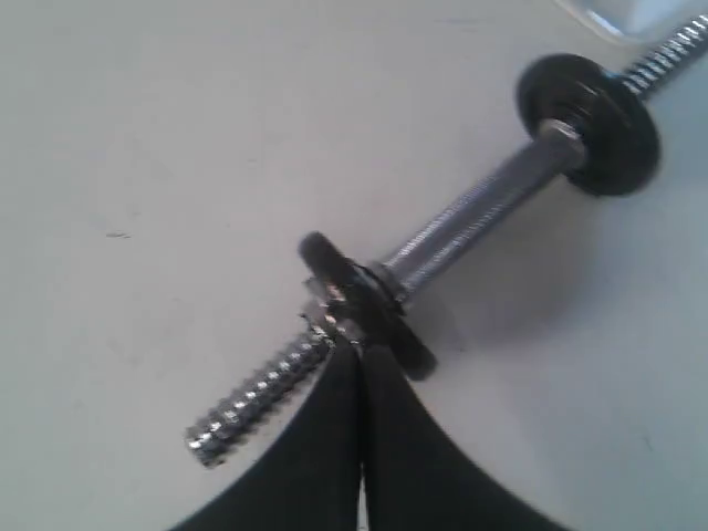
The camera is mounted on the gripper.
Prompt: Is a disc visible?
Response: yes

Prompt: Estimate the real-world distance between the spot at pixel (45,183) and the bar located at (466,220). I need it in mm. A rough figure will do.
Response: 275

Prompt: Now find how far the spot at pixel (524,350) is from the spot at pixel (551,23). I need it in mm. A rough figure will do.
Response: 230

